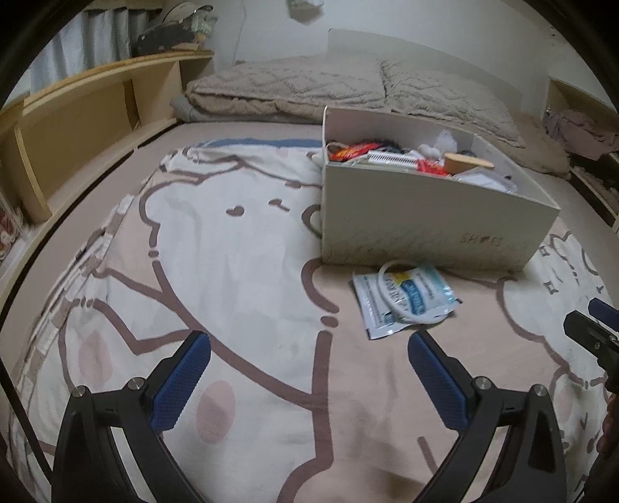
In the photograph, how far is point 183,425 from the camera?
12.5 centimetres

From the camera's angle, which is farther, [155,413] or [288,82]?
[288,82]

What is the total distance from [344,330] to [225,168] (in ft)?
1.143

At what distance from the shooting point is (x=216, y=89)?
0.610 meters

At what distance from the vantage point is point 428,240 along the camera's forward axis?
219 mm

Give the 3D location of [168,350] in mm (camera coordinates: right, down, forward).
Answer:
(-117, 71, 167)

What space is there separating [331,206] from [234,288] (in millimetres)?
117

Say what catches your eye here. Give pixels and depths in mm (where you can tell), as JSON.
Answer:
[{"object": "thin white ring", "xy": [391, 306]}, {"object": "white comb", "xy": [391, 158], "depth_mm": 263}, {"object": "light wooden shelf", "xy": [97, 108]}]

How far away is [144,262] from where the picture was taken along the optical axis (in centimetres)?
22.4

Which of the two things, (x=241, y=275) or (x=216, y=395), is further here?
(x=241, y=275)

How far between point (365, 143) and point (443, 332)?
340 mm

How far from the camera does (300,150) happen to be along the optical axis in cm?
43.0

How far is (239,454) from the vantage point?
11.7 cm

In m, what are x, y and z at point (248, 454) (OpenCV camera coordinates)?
(-0.039, 0.125, 0.118)

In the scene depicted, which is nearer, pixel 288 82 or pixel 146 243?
pixel 146 243

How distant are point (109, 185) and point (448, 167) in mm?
666

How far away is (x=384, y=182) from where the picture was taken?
0.579 feet

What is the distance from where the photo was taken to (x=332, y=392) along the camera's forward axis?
15.4cm
